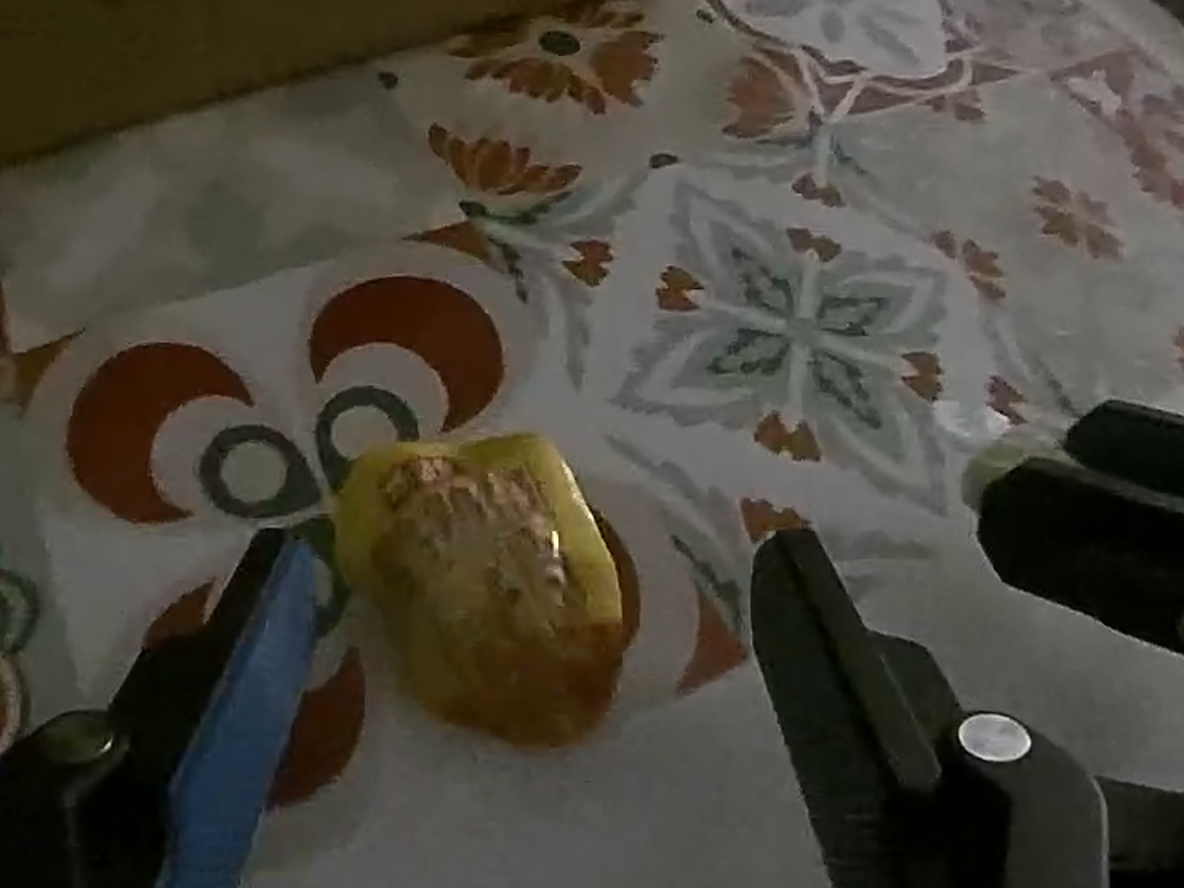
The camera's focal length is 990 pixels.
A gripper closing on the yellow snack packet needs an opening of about 0.03 metres.
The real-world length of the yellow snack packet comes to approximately 0.05 metres.
